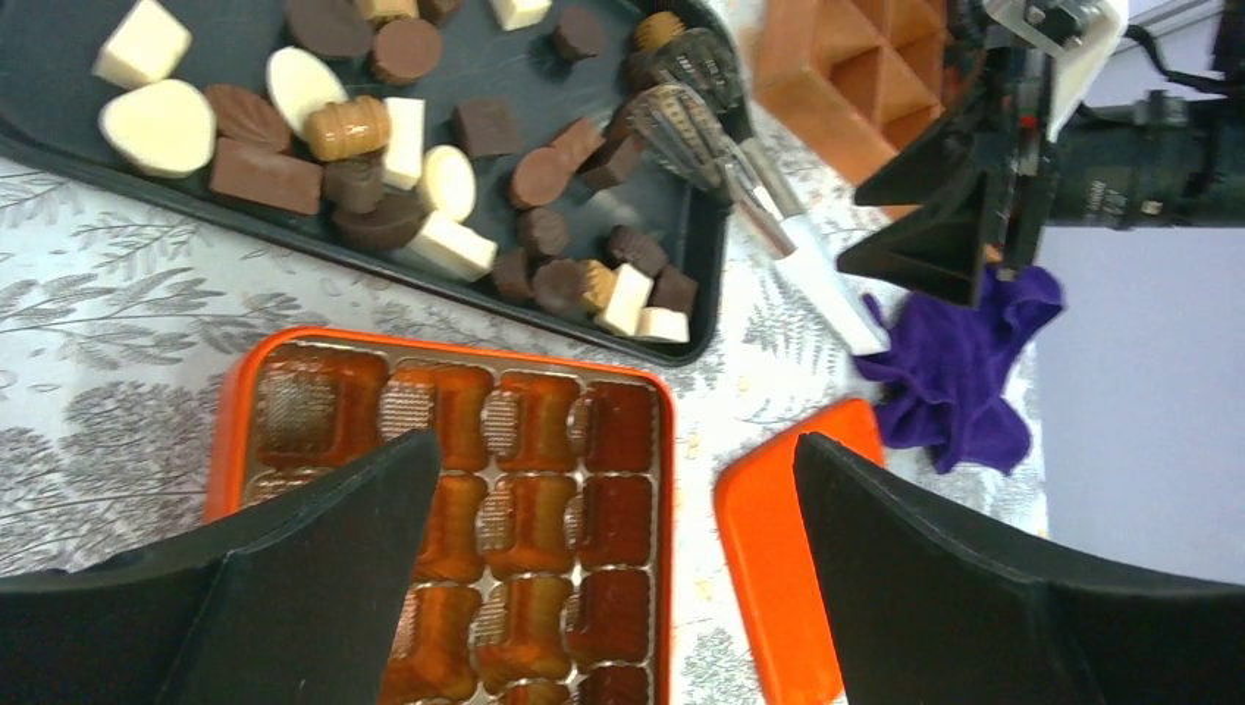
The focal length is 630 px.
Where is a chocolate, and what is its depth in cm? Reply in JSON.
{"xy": [486, 128], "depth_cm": 30.3}
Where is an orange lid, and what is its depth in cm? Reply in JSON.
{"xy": [758, 503], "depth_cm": 40.5}
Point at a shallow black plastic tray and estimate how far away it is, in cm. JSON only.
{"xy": [499, 62], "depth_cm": 33.0}
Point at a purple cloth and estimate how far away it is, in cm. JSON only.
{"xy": [944, 366], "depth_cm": 54.3}
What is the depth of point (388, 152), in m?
0.270
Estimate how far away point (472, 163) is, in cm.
31.2
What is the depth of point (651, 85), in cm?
36.5
